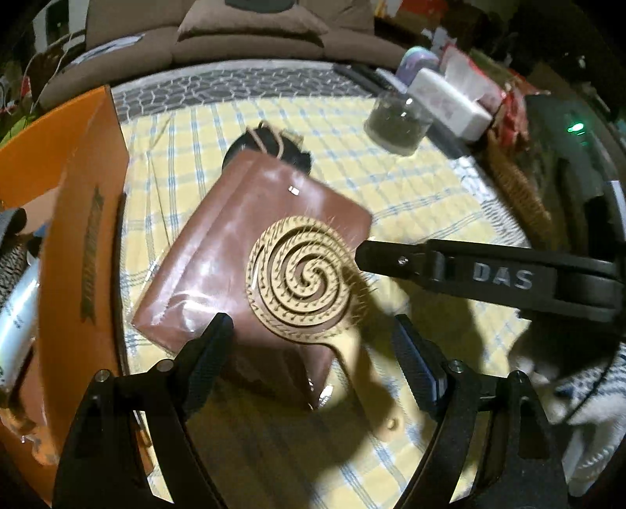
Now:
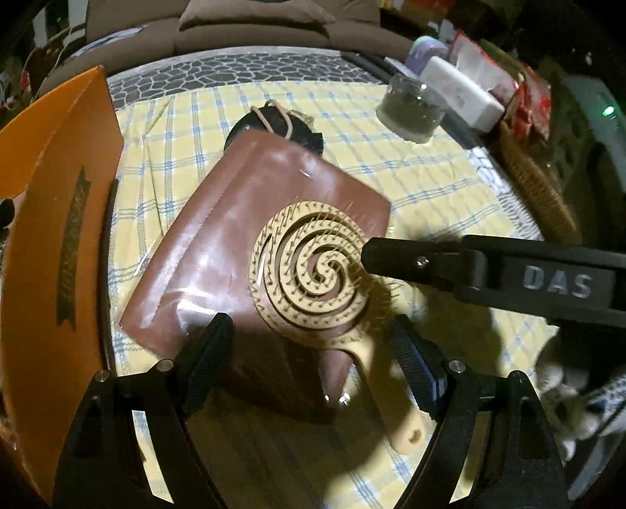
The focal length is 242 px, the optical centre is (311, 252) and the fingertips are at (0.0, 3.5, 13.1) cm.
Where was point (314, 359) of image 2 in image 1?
[301, 352]
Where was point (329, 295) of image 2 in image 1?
[313, 297]
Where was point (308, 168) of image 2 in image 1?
[297, 186]
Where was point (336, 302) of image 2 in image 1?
[319, 303]
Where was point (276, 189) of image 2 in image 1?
[268, 205]
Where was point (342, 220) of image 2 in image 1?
[325, 232]
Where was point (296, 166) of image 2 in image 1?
[286, 184]
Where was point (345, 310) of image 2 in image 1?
[327, 310]
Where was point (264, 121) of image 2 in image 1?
[258, 142]
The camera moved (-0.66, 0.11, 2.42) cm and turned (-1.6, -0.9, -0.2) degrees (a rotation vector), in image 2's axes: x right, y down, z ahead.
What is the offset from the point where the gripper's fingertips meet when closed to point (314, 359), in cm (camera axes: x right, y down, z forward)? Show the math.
Match in image 1: (301, 352)
Lens distortion: small
Without the rotation = (301, 352) rotated by (1.6, 0.9, 0.2) degrees = (305, 344)
Parallax in y = 344 - 359 = -15 px
Pixels from centre = 344 - 252 = 92 px
Depth = (focal length * move down - pixels from centre * move ahead) / parallax = (242 * 0.11 - 92 * 2.42) / (-15) = (26.62 - 222.64) / (-15) = -196.02 / (-15) = 13.1 cm
Right of the camera: about 0.2 cm
Down from the camera: about 6.2 cm
From the fingertips = (right, down, depth) - fingertips = (0.2, 6.2, 13.1) - (0.0, 3.5, 13.1) = (0.2, 2.7, 0.0) cm
If I closed now, would that point be between the fingertips? no
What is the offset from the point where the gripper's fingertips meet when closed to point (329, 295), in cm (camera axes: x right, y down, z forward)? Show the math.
Match in image 1: (313, 297)
Lens distortion: small
Without the rotation = (313, 297) rotated by (1.6, 0.9, 0.2) degrees = (317, 290)
Parallax in x = 317 - 329 = -12 px
Pixels from centre = 317 - 311 = 6 px
Depth = (focal length * move right - pixels from centre * move ahead) / parallax = (242 * (-0.66) - 6 * 2.42) / (-12) = (-159.72 - 14.52) / (-12) = -174.24 / (-12) = 14.5 cm
Right of the camera = (x - centre x) * depth / focal length = (329 - 311) * 14.5 / 242 = 1.1 cm
Down from the camera = (y - centre y) * depth / focal length = (295 - 252) * 14.5 / 242 = 2.6 cm
From the fingertips = (right, down, depth) - fingertips = (1.1, 2.6, 14.5) - (0.0, 3.5, 13.1) = (1.1, -0.9, 1.4) cm
If I closed now, would that point be between the fingertips? no
